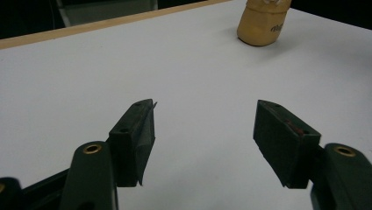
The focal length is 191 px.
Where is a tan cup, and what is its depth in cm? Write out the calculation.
Location: (262, 23)
Endpoints: (243, 13), (281, 26)
Span in pixels = √((281 - 243)² + (26 - 13)²) = 40 px
Actual span ≈ 7.3 cm
Depth = focal length · actual span / span in pixels = 191 · 7.3 / 40 = 34.9 cm
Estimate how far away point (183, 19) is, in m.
0.445
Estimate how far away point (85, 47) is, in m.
0.324
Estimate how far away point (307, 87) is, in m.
0.273
